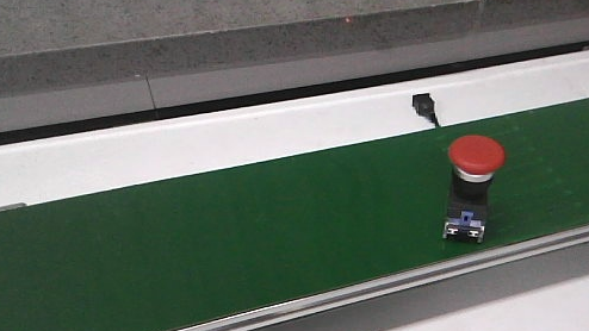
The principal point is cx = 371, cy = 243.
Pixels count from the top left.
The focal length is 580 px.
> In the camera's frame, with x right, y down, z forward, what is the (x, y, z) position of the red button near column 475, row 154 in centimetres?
(7.1, -6.2, 40.2)
